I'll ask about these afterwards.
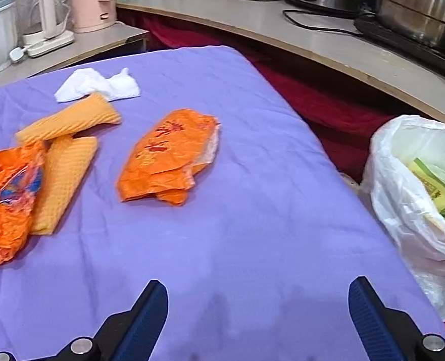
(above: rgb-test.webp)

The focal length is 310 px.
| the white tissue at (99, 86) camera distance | 43.0 cm. |
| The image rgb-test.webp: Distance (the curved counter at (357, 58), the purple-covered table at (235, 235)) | 44.3 cm. |
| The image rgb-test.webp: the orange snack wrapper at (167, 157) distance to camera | 28.9 cm. |
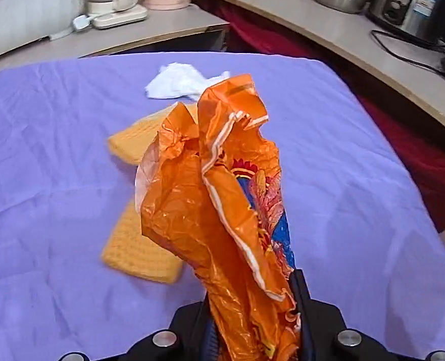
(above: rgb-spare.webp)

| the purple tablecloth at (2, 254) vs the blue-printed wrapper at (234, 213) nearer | The blue-printed wrapper. |
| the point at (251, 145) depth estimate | 10.1 cm. |
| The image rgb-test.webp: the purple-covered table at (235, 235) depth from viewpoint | 26.9 cm. |
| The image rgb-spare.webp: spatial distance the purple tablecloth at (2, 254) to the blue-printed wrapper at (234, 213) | 26.3 cm. |
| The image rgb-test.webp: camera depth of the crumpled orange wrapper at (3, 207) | 23.3 cm. |
